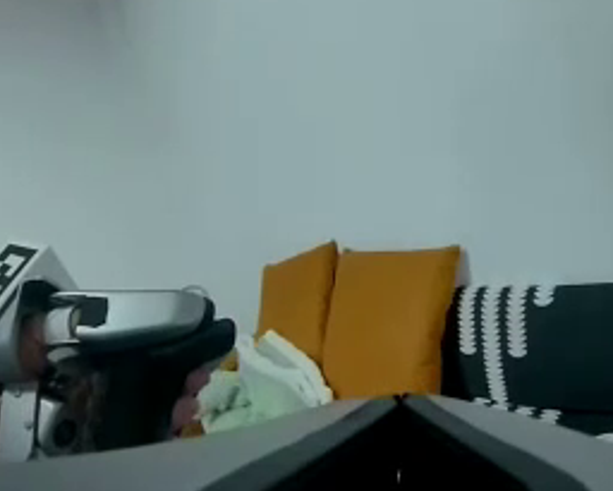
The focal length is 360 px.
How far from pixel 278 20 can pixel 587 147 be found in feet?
3.61

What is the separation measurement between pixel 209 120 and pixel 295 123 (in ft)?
1.96

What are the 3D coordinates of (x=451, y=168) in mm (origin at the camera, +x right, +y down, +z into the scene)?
(396, -215, 933)

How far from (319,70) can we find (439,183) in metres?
0.56

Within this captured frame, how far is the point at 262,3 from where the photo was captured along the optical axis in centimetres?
122.4

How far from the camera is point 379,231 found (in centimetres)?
119.8

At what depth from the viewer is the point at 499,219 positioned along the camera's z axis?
0.88 metres

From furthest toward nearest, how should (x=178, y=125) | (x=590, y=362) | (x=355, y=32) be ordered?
(x=178, y=125), (x=355, y=32), (x=590, y=362)

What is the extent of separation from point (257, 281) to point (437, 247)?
3.419 ft

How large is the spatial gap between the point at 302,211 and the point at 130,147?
1578mm

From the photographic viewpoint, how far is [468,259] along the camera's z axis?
993 millimetres

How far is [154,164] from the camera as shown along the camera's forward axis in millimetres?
2325

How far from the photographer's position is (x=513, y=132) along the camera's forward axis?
0.77m

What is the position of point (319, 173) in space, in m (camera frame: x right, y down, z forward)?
(0.042, -0.259, 1.303)

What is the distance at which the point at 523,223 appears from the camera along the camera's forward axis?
0.83m

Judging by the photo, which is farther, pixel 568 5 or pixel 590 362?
pixel 590 362

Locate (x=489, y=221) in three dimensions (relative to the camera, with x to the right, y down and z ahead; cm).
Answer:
(49.8, -6.4, 90.4)

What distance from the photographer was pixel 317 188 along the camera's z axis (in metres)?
1.34

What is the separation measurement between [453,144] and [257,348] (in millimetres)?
1050

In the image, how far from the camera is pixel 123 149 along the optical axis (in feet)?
7.69

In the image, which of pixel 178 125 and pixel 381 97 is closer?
pixel 381 97

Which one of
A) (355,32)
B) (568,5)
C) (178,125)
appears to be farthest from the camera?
(178,125)

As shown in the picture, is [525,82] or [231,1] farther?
[231,1]
